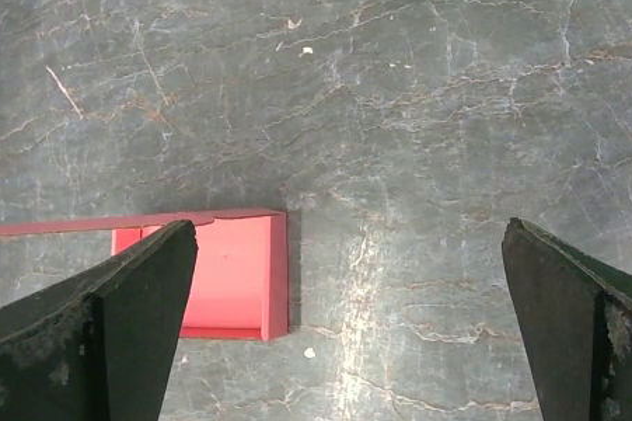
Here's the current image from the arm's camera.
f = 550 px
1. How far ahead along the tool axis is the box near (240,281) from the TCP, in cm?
9.8 cm
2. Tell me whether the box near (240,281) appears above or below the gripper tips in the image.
below
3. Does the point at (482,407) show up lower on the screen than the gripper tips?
yes
